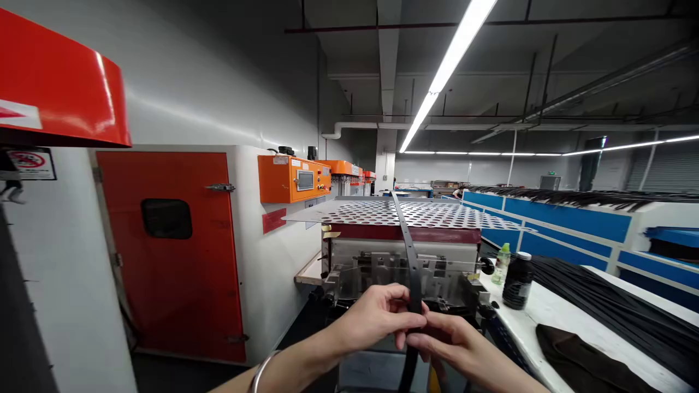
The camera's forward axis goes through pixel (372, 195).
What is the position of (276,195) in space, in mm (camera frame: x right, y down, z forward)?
(-476, -2, 871)

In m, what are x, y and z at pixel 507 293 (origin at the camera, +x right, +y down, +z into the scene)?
(0.431, 0.414, 0.556)

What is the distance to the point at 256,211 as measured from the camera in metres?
0.904

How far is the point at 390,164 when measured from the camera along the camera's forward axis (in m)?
7.465

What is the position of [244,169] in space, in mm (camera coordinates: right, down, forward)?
(-605, -168, 829)

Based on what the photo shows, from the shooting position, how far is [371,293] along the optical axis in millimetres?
235

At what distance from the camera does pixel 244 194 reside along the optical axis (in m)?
0.849

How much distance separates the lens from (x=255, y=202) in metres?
0.885

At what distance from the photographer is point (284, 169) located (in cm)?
84.7

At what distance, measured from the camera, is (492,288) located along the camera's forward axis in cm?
65.2

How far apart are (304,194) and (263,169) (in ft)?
0.905

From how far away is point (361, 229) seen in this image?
1.317 ft

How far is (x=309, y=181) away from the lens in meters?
1.072

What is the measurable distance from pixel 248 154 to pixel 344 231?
75.9 cm
